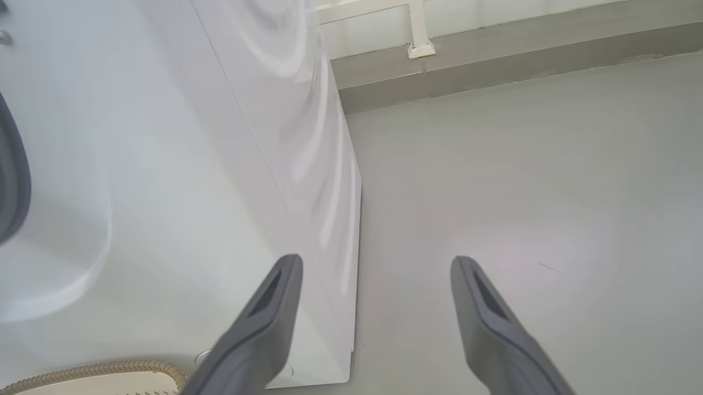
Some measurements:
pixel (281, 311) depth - 9 cm
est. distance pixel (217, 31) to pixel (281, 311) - 24 cm
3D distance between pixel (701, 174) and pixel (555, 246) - 29 cm
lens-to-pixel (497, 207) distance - 65 cm
